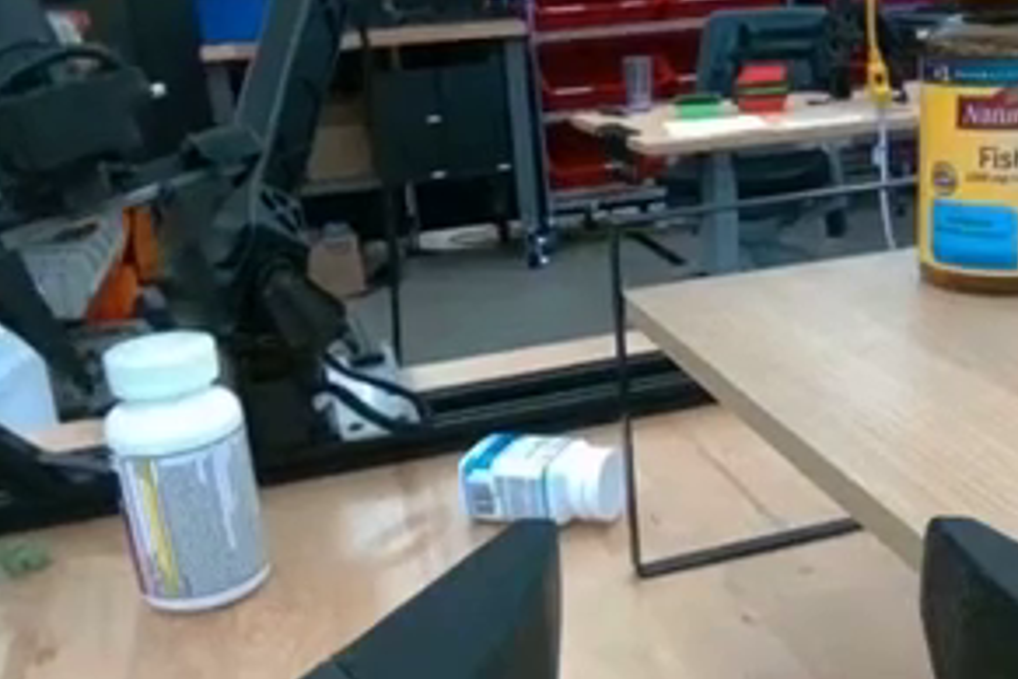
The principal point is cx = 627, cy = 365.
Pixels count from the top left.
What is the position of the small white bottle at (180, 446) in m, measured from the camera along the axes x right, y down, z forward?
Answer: (-0.212, 0.038, 0.532)
